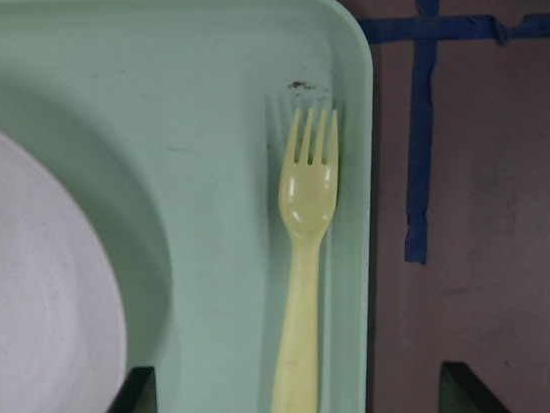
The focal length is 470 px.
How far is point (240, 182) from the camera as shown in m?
0.204

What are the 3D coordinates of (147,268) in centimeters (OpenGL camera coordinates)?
(-5.8, -2.8, -20.9)

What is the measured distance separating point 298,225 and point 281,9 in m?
0.089

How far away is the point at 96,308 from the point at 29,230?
0.045 m

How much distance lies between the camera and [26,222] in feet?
0.644

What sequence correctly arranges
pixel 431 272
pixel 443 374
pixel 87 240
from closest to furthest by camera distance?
pixel 443 374
pixel 87 240
pixel 431 272

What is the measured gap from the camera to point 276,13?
190 millimetres

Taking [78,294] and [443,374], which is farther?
[78,294]

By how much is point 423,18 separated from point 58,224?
0.577 ft

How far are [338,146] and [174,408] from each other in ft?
0.479

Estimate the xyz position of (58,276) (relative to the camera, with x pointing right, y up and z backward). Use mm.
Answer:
(-96, -31, -202)

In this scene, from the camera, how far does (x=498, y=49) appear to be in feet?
0.656

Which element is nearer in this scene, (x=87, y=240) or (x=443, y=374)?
(x=443, y=374)

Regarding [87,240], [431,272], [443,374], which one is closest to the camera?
[443,374]

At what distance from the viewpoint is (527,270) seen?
8.63 inches

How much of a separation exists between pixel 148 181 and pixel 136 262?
3.7 centimetres

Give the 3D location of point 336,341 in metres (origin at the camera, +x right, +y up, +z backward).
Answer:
(0.029, -0.064, -0.220)

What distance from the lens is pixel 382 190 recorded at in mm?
210

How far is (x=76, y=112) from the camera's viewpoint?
195 millimetres

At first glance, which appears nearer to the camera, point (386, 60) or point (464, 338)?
point (386, 60)

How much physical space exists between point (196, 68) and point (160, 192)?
0.182ft

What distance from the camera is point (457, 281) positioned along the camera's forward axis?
0.219 meters

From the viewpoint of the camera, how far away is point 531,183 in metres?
0.212
